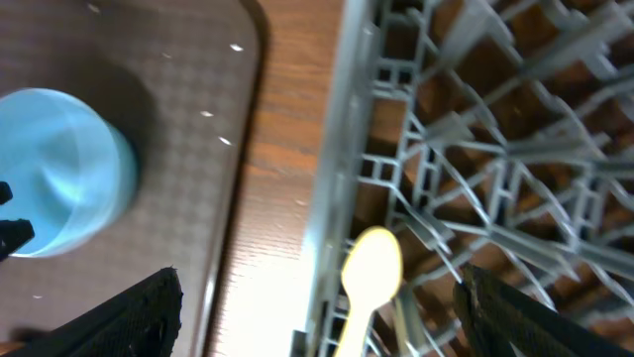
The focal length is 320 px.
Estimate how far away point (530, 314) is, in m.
0.07
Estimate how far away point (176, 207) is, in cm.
26.2
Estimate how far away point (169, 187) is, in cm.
26.3
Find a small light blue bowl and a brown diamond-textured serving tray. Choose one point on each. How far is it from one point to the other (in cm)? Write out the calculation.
Small light blue bowl: at (66, 158), depth ~ 27.0 cm
Brown diamond-textured serving tray: at (155, 59), depth ~ 26.3 cm
Offset in the image plane ~ 11.3 cm
Depth offset = 27.0 - 26.3 = 0.7 cm
Distance = sqrt(offset in the image plane**2 + depth offset**2) = sqrt(11.3**2 + 0.7**2) = 11.3 cm
